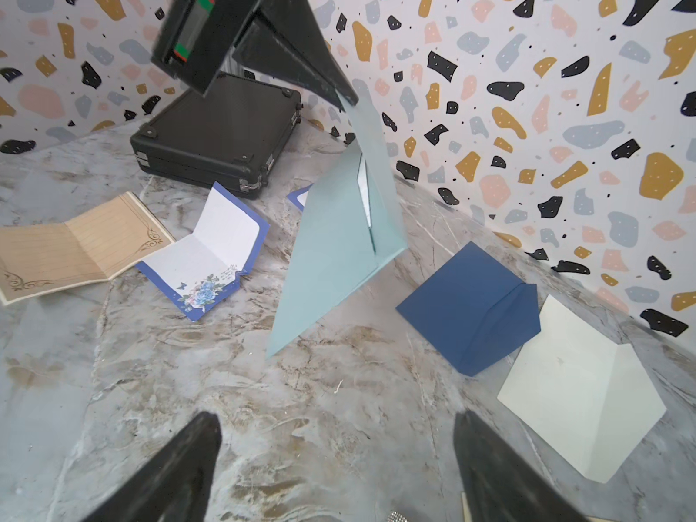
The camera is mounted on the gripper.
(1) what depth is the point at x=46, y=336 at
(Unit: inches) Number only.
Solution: 12.4
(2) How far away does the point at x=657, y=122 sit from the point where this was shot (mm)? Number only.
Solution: 387
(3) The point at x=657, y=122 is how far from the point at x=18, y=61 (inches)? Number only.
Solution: 37.8
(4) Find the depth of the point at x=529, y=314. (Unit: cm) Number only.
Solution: 42.9
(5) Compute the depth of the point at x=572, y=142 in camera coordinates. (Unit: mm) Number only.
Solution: 448
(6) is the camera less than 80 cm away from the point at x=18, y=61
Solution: yes
